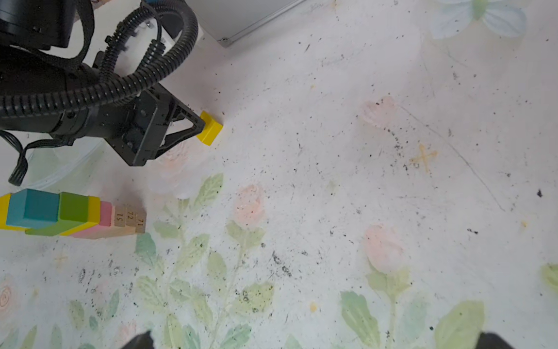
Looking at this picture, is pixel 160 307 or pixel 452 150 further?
pixel 160 307

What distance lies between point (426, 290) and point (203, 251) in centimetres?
25.2

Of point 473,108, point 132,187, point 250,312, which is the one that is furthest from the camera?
point 132,187

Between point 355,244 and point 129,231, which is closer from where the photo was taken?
point 355,244

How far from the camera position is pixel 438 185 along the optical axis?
285mm

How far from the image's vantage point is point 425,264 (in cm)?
27.7

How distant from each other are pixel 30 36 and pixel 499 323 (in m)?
0.395

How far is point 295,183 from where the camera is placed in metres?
0.360

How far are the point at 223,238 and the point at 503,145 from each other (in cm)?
30.3

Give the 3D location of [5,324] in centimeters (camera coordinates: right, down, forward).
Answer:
(-42.1, 21.8, 56.6)

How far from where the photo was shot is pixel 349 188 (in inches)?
12.88

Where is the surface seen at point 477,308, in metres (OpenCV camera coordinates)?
(0.163, 0.103, 0.251)

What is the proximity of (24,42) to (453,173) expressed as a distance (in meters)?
0.344

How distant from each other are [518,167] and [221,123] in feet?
1.095

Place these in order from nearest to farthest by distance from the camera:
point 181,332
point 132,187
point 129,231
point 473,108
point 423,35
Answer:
point 473,108 < point 423,35 < point 181,332 < point 129,231 < point 132,187

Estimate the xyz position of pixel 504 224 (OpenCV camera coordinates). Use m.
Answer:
(0.189, 0.039, 0.253)

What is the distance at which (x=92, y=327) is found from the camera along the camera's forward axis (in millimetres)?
467

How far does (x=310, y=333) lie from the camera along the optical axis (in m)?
0.317

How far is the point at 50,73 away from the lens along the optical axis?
0.868 ft

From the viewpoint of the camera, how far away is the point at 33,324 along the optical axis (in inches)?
20.89

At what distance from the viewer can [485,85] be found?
28.1cm

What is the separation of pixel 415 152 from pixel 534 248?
0.121 metres

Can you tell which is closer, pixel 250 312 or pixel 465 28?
pixel 465 28
